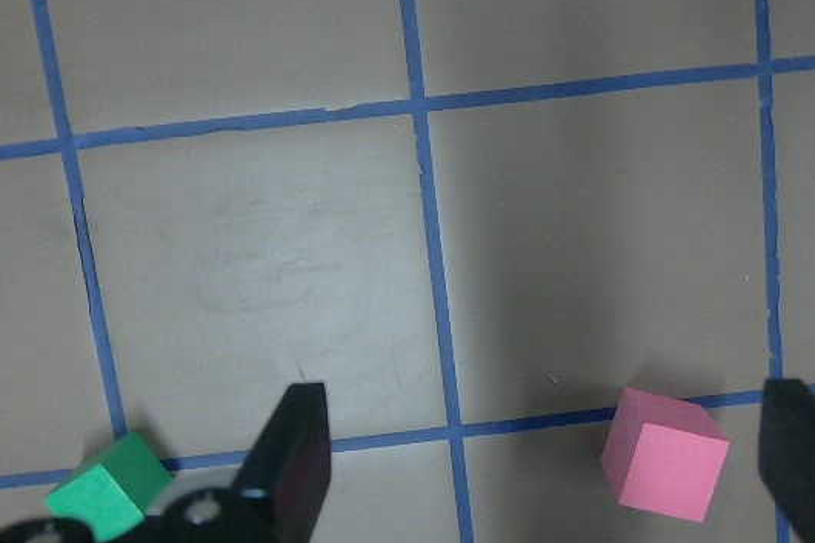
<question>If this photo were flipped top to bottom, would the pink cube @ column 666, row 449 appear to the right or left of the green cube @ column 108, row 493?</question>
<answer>Right.</answer>
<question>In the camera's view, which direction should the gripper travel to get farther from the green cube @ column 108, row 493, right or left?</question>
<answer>Right.</answer>
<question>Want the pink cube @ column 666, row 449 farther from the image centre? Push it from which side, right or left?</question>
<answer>Left.</answer>
